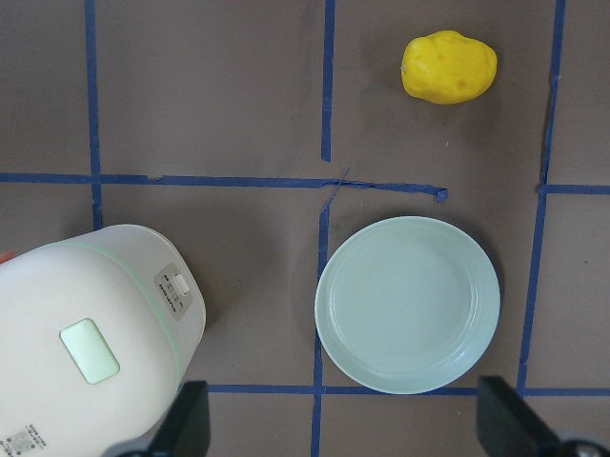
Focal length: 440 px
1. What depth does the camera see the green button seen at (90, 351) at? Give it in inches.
12 in
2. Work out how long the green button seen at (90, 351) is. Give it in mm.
44 mm
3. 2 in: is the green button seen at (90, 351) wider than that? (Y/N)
N
